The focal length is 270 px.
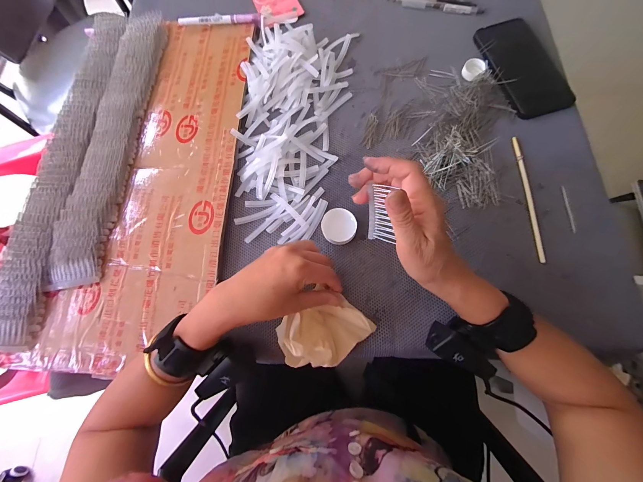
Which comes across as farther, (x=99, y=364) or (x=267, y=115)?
(x=267, y=115)

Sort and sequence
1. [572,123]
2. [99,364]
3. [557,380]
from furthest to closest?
1. [572,123]
2. [99,364]
3. [557,380]

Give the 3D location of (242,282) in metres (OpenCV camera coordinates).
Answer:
(-0.077, 0.041, 0.268)

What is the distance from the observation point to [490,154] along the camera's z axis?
36.6cm

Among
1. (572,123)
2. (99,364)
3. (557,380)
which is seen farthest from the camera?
(572,123)

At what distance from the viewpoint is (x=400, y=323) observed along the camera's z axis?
31.9cm

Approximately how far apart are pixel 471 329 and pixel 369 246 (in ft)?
0.464

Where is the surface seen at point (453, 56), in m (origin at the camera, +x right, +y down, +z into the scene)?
(0.200, -0.279, 0.414)

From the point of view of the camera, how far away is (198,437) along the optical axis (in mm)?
462

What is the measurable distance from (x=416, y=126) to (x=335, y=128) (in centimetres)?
11.5

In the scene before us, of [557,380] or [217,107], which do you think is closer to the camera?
[557,380]

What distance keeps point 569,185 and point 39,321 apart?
0.691 metres

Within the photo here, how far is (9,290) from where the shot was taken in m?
0.342

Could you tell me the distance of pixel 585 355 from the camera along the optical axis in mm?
245

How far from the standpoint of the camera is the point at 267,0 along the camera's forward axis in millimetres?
479

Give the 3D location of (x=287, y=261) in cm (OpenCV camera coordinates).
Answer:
(-3.2, 1.9, 26.2)

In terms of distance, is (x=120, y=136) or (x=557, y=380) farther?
(x=120, y=136)

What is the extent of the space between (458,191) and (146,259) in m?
0.413

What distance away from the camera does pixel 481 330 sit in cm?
27.2

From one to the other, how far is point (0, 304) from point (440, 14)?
73.9 centimetres

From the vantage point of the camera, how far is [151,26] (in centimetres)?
46.1

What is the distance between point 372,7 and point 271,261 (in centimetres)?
47.1

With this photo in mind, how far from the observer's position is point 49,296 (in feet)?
1.153
